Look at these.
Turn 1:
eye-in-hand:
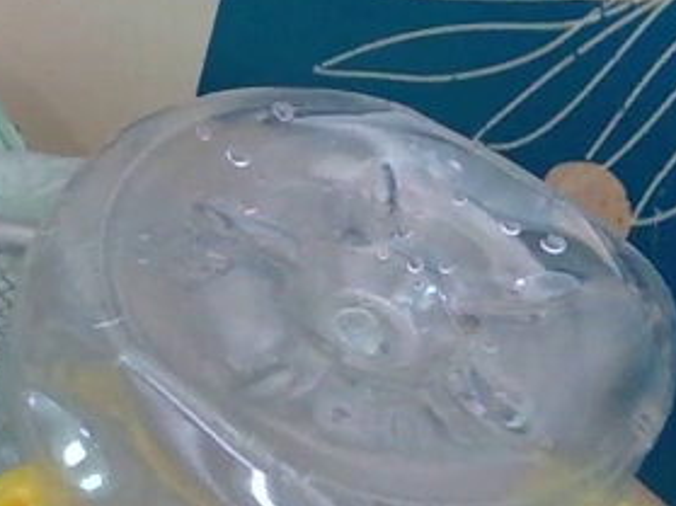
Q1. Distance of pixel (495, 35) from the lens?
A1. around 13.5 inches

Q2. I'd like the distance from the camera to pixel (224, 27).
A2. around 17.1 inches

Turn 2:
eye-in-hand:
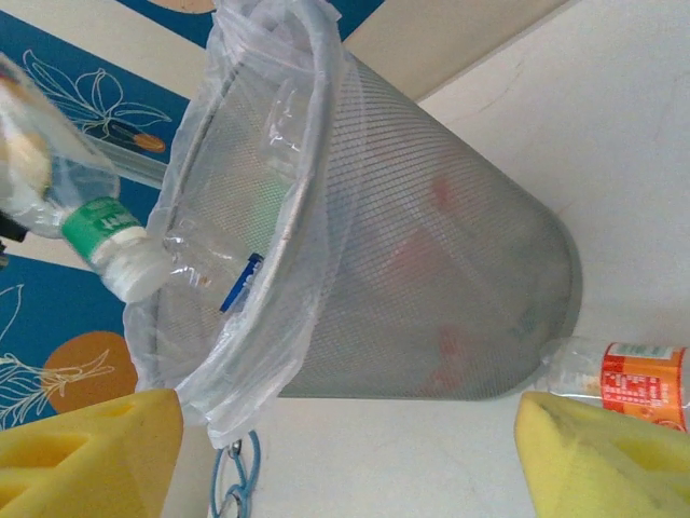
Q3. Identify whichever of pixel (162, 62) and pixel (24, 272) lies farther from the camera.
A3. pixel (24, 272)

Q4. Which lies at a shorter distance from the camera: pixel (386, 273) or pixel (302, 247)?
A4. pixel (302, 247)

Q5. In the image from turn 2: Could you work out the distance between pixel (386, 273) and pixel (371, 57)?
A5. around 17.2 inches

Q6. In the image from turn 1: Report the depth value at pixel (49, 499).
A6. around 3.0 inches

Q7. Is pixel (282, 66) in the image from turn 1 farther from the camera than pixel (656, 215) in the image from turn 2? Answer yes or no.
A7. yes

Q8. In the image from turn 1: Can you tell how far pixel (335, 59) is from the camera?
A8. around 15.6 inches

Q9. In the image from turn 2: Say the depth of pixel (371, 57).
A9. around 22.4 inches

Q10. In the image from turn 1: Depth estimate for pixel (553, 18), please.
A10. around 12.8 inches

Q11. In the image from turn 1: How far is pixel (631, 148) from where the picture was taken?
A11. around 12.9 inches

